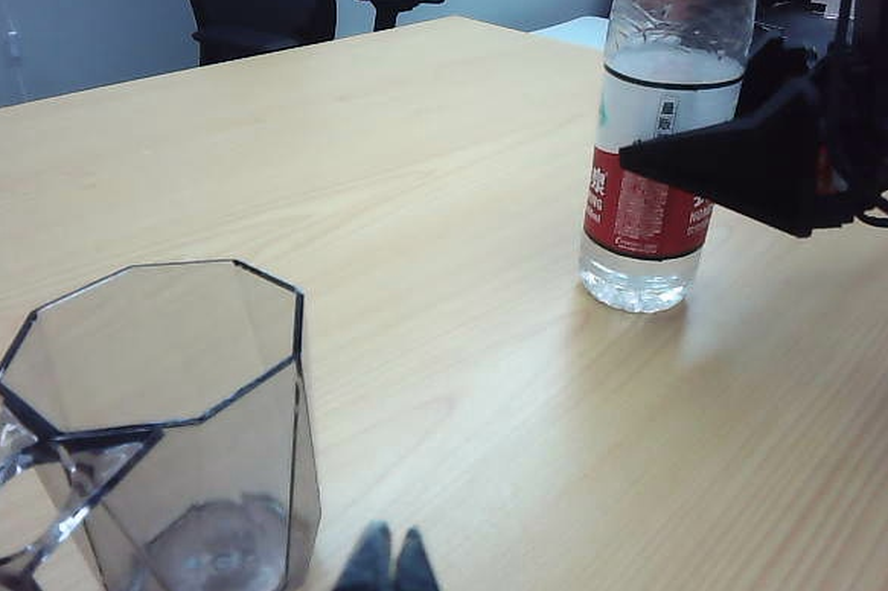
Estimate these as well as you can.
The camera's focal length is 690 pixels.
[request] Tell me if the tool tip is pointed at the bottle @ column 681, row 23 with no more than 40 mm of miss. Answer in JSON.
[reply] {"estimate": false}
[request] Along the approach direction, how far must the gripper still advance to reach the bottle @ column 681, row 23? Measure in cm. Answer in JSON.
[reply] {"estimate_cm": 25}
